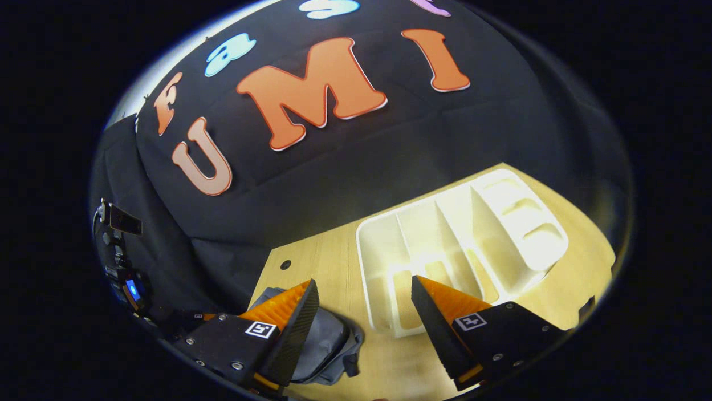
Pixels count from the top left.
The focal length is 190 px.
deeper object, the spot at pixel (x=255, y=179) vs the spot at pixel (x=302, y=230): the spot at pixel (x=302, y=230)
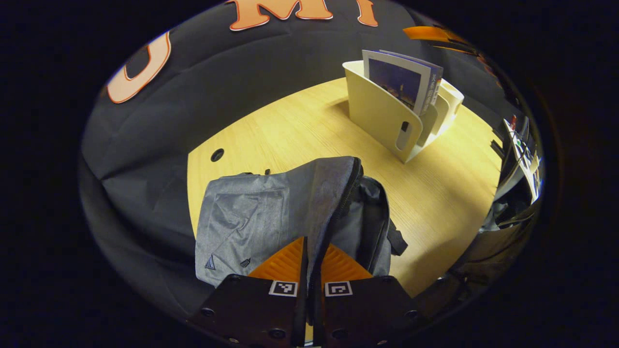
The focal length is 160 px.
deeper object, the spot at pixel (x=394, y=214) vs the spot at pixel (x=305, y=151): the spot at pixel (x=305, y=151)
